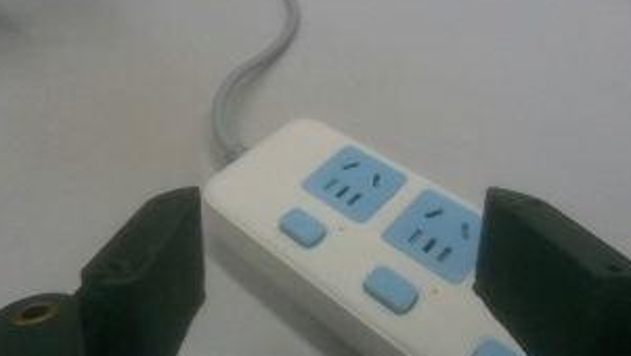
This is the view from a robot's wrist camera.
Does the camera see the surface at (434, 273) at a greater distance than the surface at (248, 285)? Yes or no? No
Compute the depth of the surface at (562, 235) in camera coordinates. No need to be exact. Approximately 8 centimeters.
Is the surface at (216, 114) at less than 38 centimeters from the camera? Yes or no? Yes
